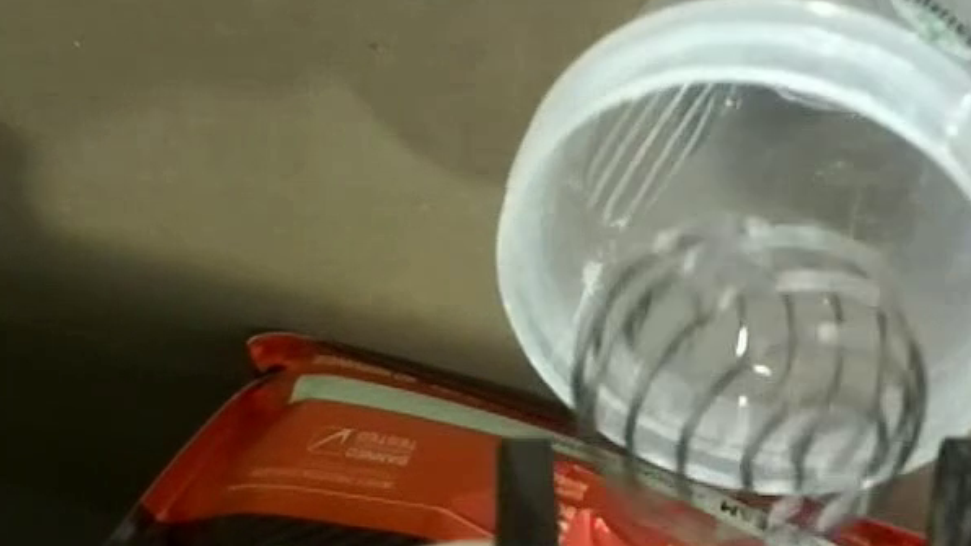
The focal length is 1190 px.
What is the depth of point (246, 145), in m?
0.395
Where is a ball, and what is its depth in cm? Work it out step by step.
Pixel: (738, 372)
Edge pixels: (592, 286), (923, 428)
Size in the image = √((923 - 592)² + (428 - 286)²) = 360 px
Physical size ≈ 6.7 cm
Distance = focal length × physical size / size in the image = 1190 × 6.7 / 360 = 22.1 cm
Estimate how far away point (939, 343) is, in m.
0.202
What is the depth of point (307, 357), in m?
0.440
